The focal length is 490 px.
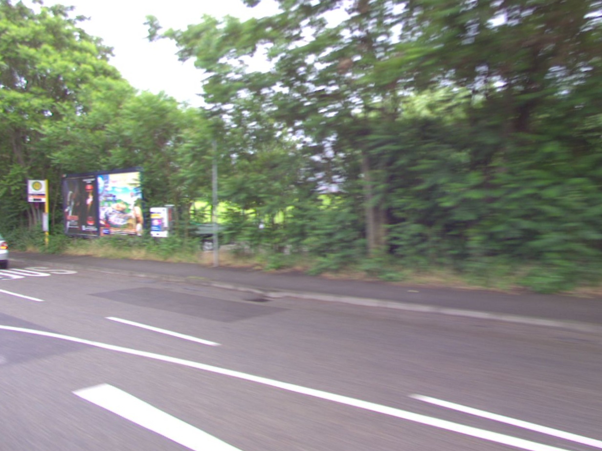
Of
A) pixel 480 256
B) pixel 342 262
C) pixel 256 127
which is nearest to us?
pixel 480 256

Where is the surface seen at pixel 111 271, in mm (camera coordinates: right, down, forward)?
(-6180, 1458, 16408)

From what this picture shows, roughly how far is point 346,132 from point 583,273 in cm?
610

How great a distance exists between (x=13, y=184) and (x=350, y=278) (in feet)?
62.7

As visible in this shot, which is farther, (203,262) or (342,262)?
(203,262)

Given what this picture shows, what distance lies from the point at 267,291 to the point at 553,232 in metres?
5.84

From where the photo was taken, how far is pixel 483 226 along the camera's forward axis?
9387 mm

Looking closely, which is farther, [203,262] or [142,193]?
[142,193]

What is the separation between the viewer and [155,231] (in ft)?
58.5

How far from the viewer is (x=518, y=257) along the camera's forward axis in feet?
29.5

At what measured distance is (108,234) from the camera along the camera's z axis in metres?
20.7

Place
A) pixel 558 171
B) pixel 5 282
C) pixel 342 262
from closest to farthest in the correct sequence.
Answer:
pixel 558 171
pixel 342 262
pixel 5 282

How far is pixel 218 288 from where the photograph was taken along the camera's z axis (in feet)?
38.0

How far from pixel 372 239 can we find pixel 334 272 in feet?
3.73

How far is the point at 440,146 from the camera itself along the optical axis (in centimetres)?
1021

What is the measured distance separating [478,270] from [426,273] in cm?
118

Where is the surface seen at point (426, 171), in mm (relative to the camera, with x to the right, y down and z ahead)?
(2469, -1025, 9426)

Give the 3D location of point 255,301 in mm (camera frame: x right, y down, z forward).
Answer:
(-961, 1569, 10480)

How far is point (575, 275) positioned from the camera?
295 inches

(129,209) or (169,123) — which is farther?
(129,209)

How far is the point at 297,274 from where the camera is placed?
39.6ft

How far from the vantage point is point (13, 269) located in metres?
17.7

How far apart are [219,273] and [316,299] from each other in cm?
521
